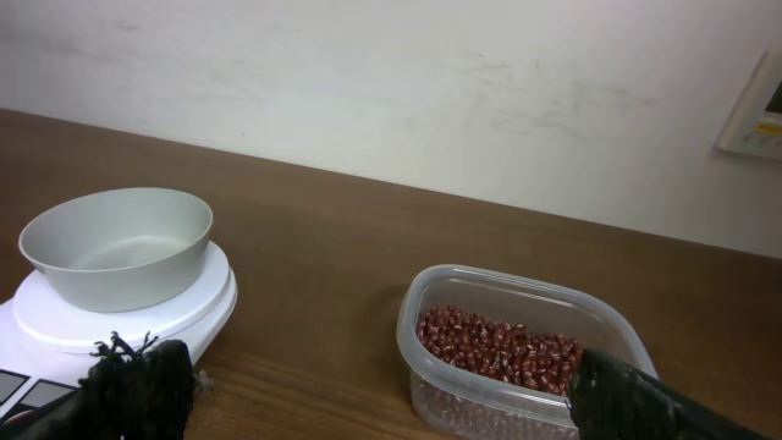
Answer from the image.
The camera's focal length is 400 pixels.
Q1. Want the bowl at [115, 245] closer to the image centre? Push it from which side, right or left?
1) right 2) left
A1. 2

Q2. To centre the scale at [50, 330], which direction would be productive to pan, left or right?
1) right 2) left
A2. 2

